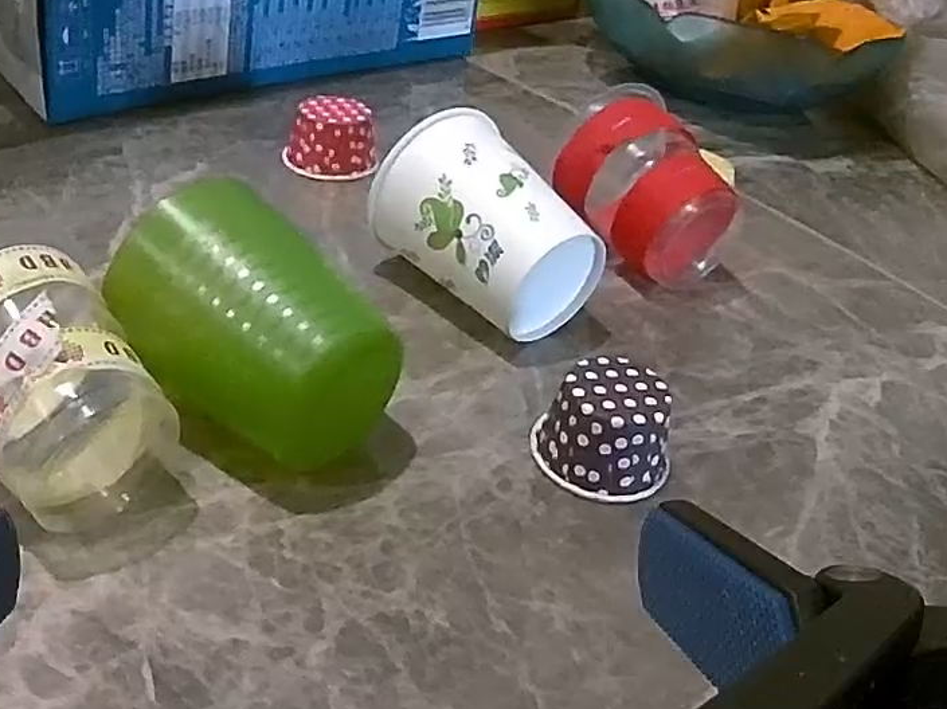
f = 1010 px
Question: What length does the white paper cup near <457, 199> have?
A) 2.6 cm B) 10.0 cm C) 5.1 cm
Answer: B

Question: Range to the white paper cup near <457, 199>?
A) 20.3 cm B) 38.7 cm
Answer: B

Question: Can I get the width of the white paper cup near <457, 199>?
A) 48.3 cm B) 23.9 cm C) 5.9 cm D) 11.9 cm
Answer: C

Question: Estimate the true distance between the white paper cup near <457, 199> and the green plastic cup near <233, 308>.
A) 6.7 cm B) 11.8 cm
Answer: B

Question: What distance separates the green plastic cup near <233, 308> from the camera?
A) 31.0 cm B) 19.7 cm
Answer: A

